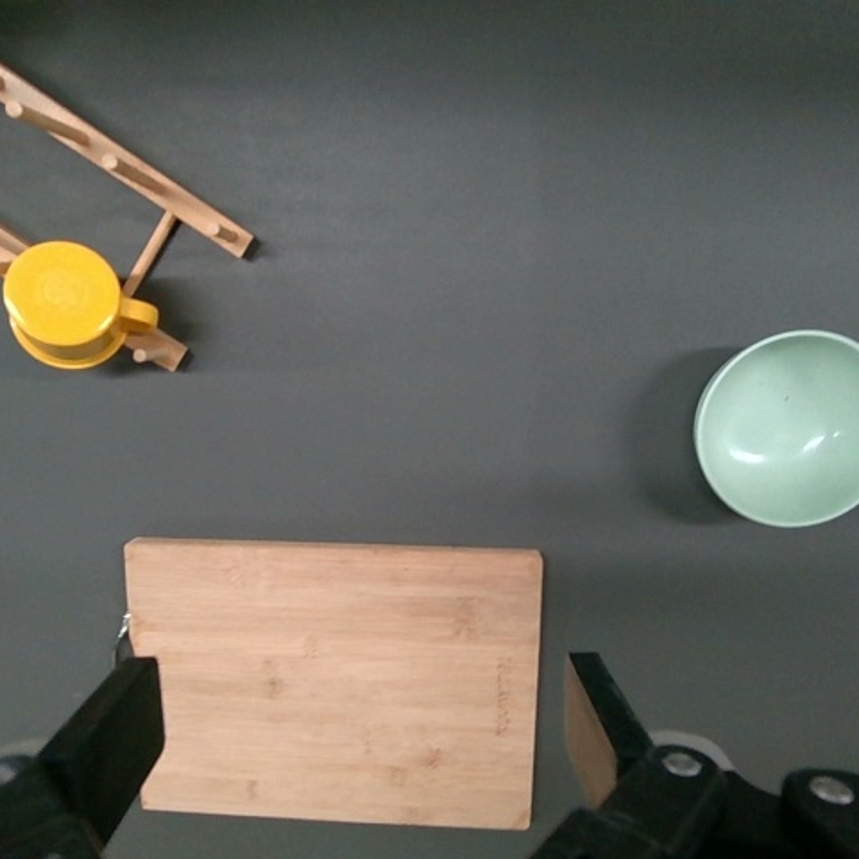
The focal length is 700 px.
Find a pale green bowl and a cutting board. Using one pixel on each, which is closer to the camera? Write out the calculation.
Pale green bowl: at (800, 416), depth ≈ 50.8 cm
Cutting board: at (346, 680), depth ≈ 56.1 cm
Comparison: 50.8 < 56.1
Closer to the camera: pale green bowl
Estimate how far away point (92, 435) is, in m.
0.553
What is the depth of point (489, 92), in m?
0.495
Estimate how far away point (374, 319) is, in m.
0.525
